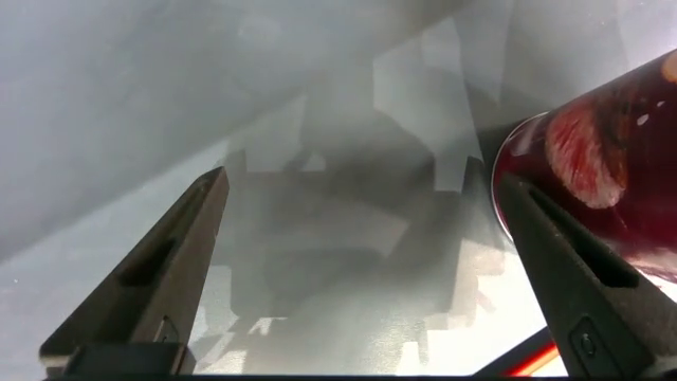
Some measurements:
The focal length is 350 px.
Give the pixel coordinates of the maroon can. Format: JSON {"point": [625, 159]}
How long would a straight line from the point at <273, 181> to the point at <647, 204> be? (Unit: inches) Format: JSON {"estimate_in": 4.6}
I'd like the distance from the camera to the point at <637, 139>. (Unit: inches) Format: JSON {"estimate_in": 3.2}
